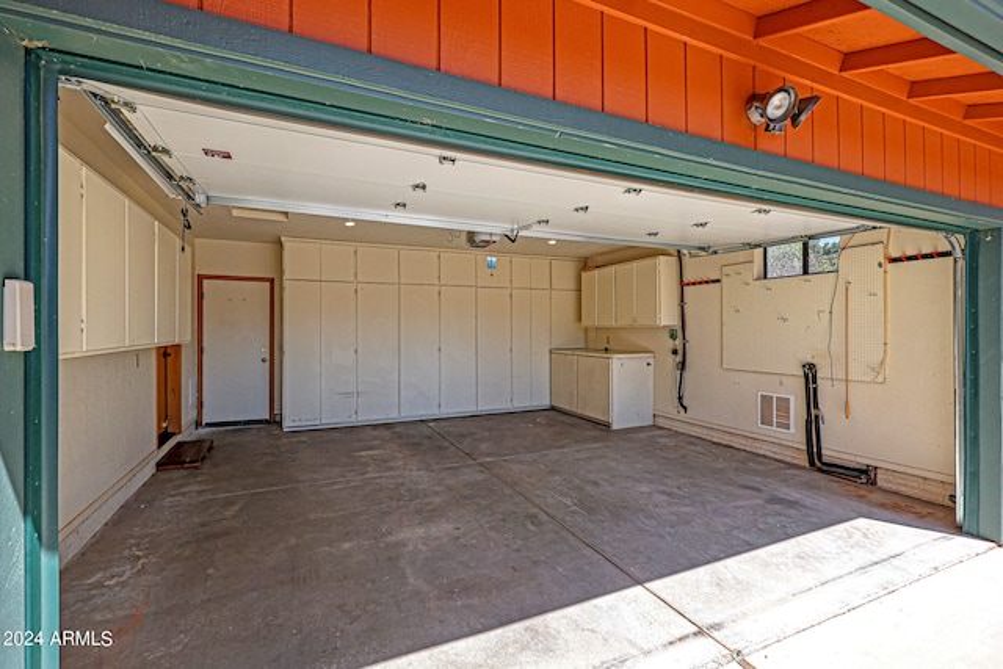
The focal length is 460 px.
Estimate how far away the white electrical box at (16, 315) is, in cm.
91.0
